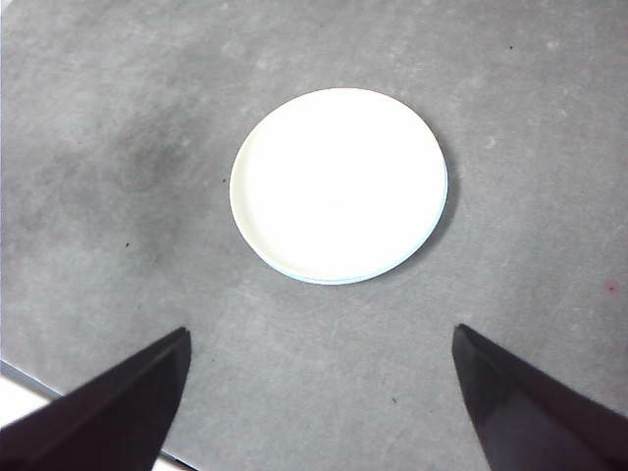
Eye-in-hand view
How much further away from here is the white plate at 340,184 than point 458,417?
~10.9 centimeters
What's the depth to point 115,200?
~50.0 centimeters
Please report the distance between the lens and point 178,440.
~37.2 centimeters
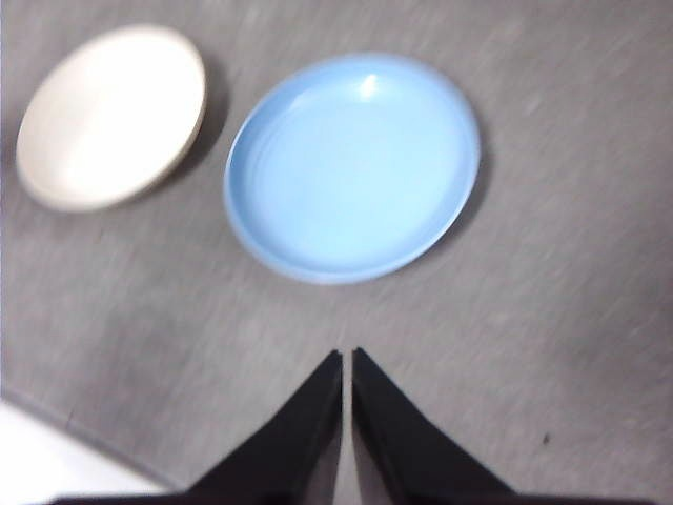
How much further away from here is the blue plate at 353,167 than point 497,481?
~31.8 centimeters
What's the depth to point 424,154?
~37.7 centimeters
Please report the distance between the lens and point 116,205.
~43.9 centimeters
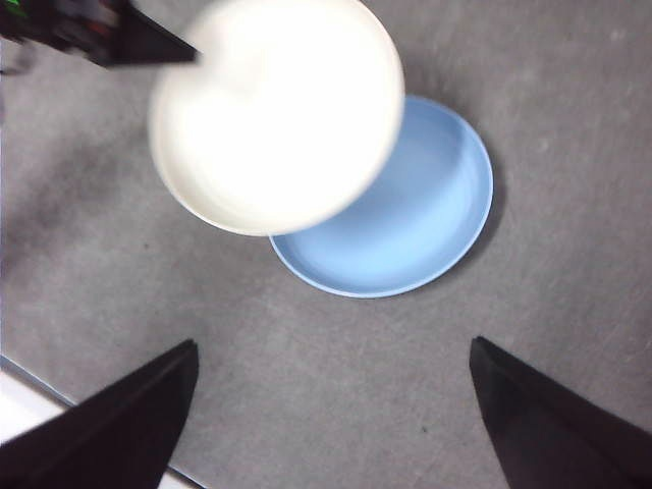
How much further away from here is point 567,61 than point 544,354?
~10.3 centimeters
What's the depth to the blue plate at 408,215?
~40.4 centimeters
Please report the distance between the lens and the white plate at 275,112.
~36.6 centimeters
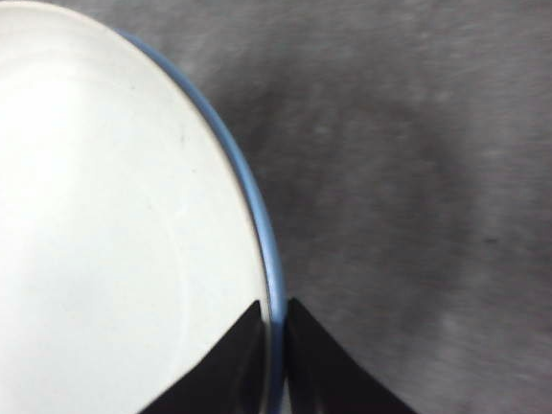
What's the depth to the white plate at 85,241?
~16.4 centimeters
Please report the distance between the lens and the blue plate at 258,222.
~11.5 centimeters
